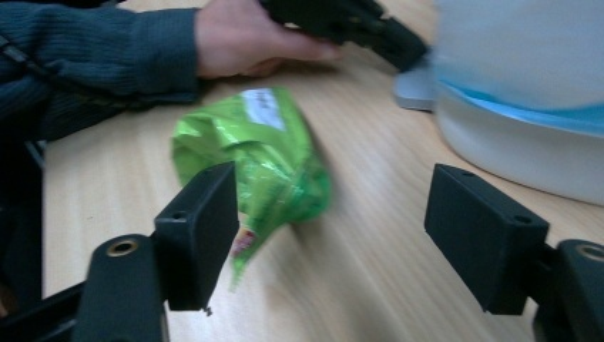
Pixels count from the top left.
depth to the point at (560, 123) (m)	0.13
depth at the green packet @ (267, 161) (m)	0.16
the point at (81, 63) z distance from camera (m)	0.22
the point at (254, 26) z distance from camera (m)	0.23
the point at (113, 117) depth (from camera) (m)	0.28
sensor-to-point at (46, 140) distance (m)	0.27
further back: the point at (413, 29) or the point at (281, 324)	point at (413, 29)
